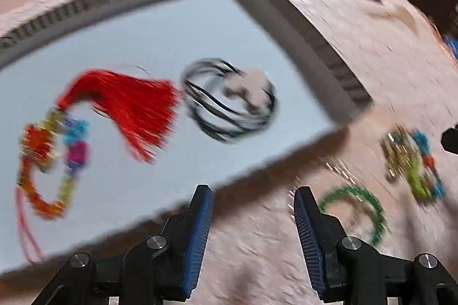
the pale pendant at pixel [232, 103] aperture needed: 2.8 in
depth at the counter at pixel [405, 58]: 11.4 in
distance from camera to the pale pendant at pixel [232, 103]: 8.2 in
